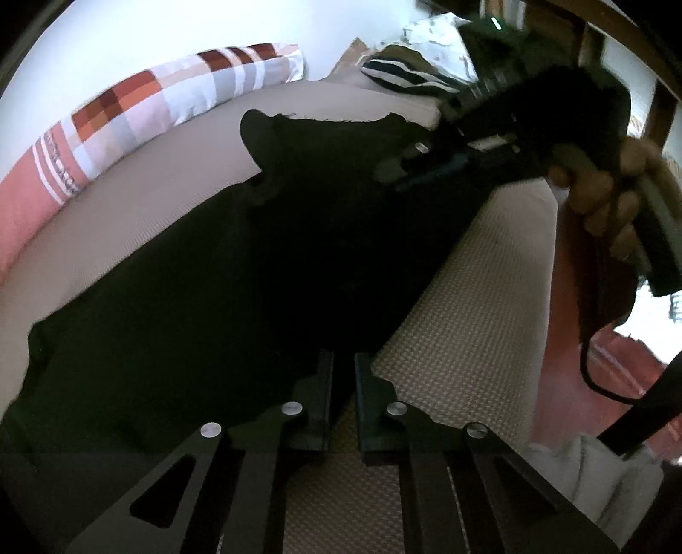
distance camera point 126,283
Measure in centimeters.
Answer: 14.6 cm
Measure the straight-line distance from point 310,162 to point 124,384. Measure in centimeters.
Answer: 23.5 cm
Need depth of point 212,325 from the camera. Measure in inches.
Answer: 5.3 in
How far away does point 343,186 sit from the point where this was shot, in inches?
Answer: 8.1 in
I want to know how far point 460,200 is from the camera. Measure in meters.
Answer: 0.215 m
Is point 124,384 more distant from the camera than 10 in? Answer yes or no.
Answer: No
